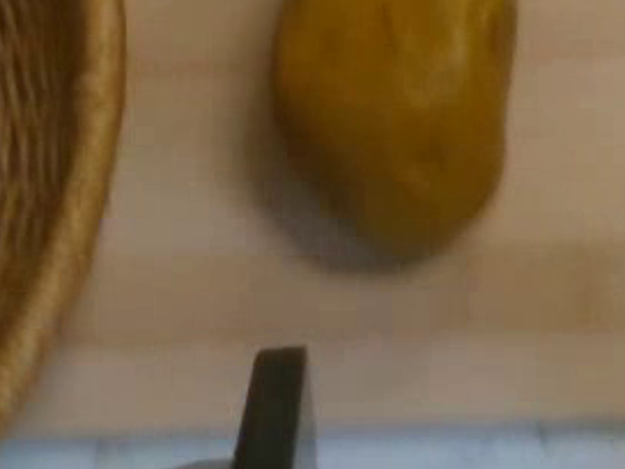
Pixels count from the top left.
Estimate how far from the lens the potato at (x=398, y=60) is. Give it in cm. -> 31.7 cm
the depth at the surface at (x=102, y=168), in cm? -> 32.3 cm
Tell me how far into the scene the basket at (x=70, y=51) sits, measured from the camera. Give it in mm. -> 346 mm
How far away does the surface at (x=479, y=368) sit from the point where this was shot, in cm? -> 34.9 cm
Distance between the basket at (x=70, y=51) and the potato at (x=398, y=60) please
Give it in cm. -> 8.5 cm
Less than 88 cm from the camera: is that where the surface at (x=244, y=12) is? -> yes
